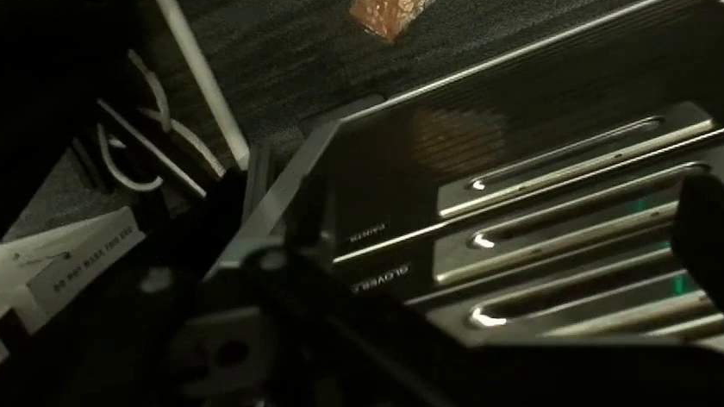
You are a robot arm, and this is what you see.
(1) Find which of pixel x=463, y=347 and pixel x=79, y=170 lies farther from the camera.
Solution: Pixel x=79, y=170 lies farther out.
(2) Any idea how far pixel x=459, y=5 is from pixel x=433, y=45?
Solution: roughly 90 mm
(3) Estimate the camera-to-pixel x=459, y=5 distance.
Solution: It's 1168 mm away.
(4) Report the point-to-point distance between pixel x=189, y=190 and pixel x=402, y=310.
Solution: About 1357 mm, straight-line.
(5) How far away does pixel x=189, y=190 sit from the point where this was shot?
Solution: The camera is 1396 mm from pixel x=189, y=190.
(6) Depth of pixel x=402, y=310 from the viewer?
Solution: Its depth is about 94 mm.
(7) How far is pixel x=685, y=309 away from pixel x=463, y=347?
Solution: approx 250 mm
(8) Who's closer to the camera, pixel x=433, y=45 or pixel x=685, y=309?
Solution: Pixel x=685, y=309, it seems.
